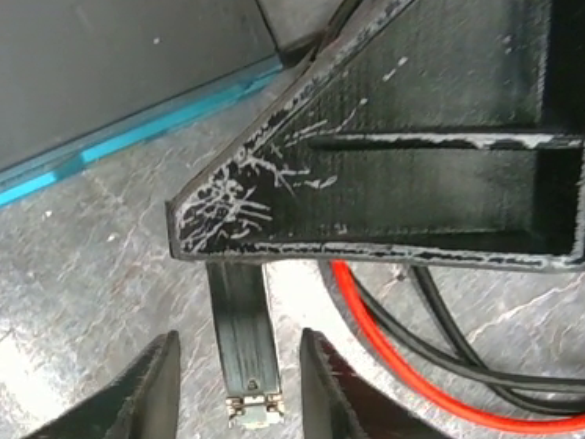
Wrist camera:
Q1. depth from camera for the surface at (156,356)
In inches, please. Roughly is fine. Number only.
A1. 5

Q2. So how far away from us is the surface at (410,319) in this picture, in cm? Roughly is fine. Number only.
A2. 27

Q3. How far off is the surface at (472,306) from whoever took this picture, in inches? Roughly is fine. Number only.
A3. 11

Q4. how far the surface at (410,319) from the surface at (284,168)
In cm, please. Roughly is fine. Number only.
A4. 16

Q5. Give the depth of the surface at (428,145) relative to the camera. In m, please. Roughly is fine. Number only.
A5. 0.12

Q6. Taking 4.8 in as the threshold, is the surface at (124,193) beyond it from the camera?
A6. Yes.

